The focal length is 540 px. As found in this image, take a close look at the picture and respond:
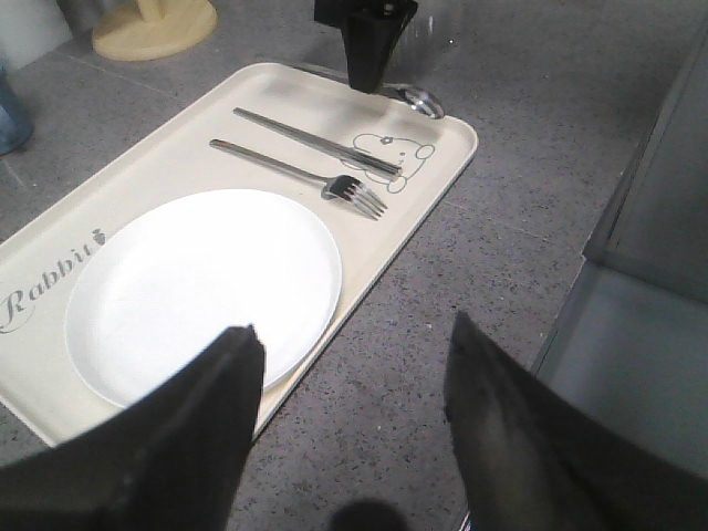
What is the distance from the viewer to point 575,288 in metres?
0.37

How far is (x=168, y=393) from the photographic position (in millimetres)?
85

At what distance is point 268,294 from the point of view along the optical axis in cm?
37.5

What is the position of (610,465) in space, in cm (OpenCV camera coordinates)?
(3.3, 2.9, 7.0)

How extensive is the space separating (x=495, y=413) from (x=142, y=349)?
31.1cm

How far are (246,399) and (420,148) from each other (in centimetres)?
38.4

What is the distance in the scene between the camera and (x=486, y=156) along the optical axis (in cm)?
45.8

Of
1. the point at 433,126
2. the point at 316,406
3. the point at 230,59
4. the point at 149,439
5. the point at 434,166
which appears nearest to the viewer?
the point at 149,439

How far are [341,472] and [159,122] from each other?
385 mm

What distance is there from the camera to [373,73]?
17.21 inches

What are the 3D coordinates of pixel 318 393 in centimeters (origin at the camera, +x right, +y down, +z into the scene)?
(-2.2, 9.2, 33.0)

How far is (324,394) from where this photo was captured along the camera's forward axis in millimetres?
329

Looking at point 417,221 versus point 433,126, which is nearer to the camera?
point 417,221

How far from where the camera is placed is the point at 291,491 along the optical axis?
0.964 feet

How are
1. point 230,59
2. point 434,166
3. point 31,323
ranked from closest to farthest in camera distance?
point 31,323, point 434,166, point 230,59

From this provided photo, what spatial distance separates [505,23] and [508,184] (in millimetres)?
255

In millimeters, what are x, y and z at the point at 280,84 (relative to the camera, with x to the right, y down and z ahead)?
(-76, -159, 554)

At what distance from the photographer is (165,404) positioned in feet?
0.27

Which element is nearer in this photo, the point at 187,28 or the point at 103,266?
the point at 103,266

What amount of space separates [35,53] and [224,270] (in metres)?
0.44

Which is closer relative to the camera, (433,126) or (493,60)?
(433,126)

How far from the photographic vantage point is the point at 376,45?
1.371 ft

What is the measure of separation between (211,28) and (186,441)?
64.9cm
